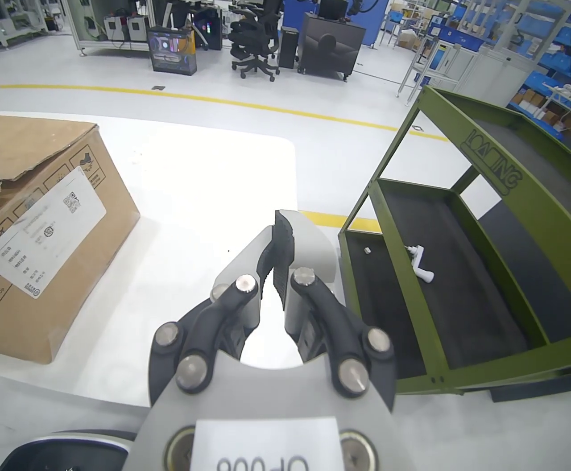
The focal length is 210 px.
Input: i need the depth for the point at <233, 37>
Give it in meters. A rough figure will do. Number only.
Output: 2.52
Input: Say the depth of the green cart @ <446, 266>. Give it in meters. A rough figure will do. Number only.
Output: 0.64
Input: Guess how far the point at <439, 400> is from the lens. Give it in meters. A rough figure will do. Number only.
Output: 0.75
